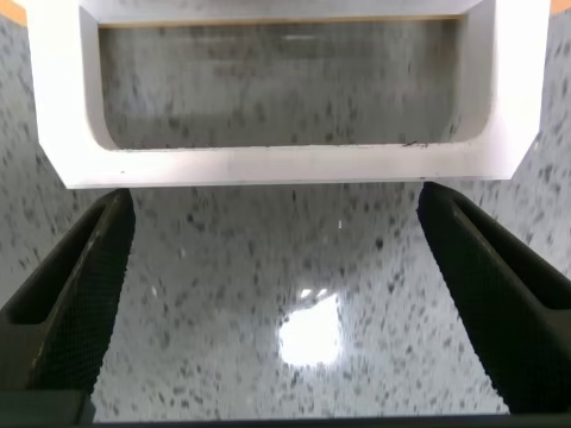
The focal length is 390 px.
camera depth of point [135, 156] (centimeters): 11.6
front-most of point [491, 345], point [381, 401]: point [491, 345]
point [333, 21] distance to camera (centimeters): 14.6
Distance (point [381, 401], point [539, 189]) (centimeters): 10.7
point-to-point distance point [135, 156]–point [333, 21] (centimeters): 8.9
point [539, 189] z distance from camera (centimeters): 16.2
